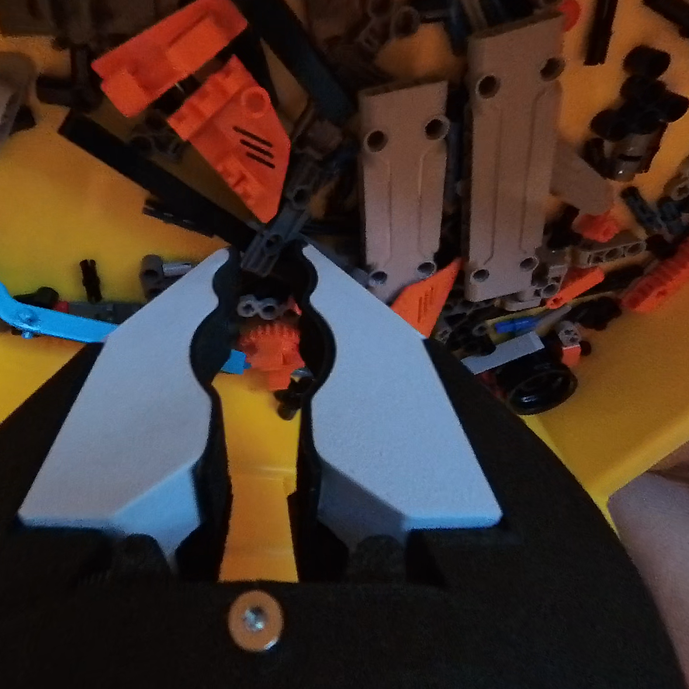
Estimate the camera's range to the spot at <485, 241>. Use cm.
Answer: ~15.9 cm
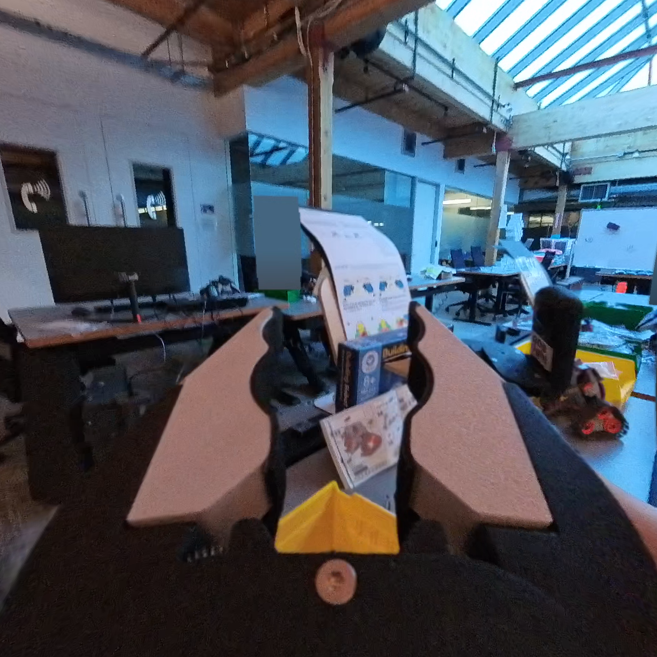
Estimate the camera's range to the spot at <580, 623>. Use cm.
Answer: ~4.5 cm
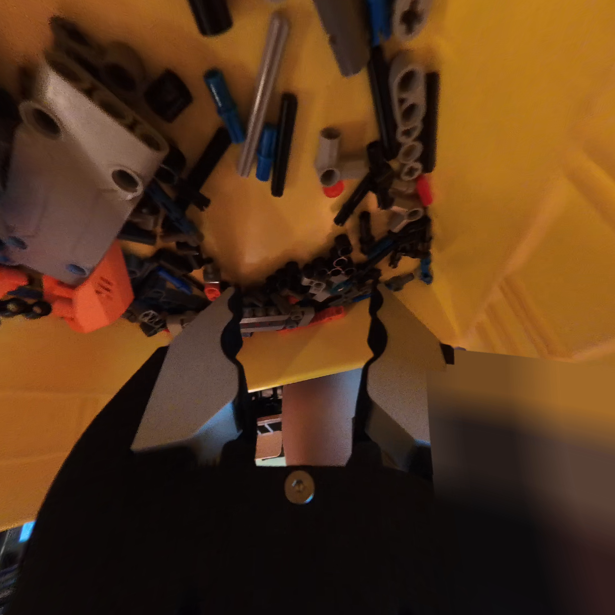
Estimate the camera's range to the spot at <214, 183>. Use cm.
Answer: ~9.0 cm
